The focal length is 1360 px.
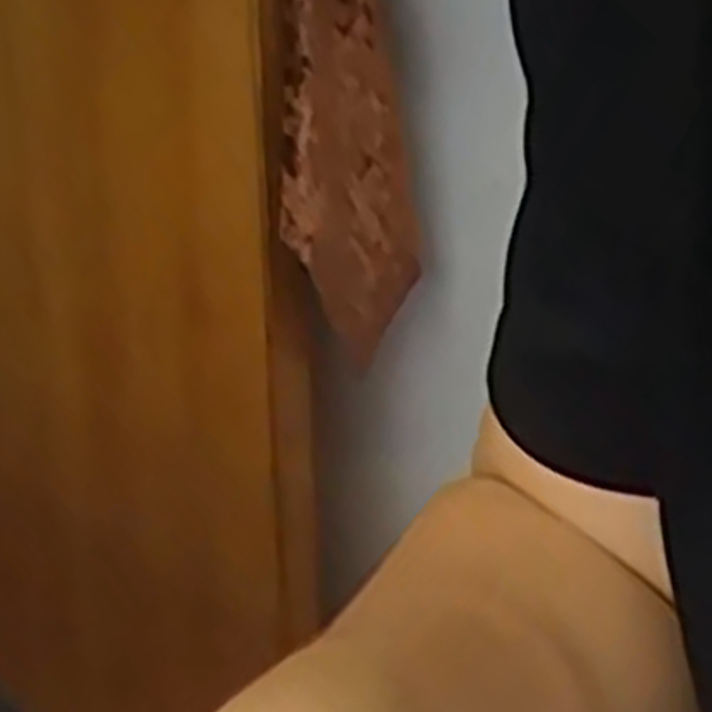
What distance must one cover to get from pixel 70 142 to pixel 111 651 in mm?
450

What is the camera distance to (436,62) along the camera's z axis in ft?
3.720

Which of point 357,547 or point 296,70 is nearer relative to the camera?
point 296,70

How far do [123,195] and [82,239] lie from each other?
5.5cm

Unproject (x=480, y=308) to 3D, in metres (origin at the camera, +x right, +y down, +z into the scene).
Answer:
(0.109, -0.042, 1.189)

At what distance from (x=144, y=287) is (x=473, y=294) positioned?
1.020 ft

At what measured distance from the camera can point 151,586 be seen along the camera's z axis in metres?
1.241

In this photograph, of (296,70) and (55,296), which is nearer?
(296,70)

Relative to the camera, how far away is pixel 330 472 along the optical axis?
1.152 m

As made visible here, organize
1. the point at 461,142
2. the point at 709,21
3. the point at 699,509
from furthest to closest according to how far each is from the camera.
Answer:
the point at 461,142 → the point at 699,509 → the point at 709,21

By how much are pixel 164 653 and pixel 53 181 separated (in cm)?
42.9

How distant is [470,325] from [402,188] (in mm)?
137

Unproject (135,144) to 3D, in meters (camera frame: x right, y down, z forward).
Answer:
(-0.194, -0.188, 1.215)

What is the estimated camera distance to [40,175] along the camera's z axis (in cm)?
121.9

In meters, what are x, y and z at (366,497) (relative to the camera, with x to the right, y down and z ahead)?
(0.009, 0.121, 1.168)

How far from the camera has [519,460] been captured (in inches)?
13.22

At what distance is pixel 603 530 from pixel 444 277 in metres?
0.857

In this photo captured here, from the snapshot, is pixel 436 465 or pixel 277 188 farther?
pixel 436 465

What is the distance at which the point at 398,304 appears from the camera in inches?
45.44

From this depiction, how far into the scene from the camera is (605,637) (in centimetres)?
31.1

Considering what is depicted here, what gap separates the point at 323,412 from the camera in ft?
3.738

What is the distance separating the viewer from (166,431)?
50.82 inches

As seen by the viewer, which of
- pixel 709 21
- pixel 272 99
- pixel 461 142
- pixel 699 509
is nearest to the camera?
pixel 709 21
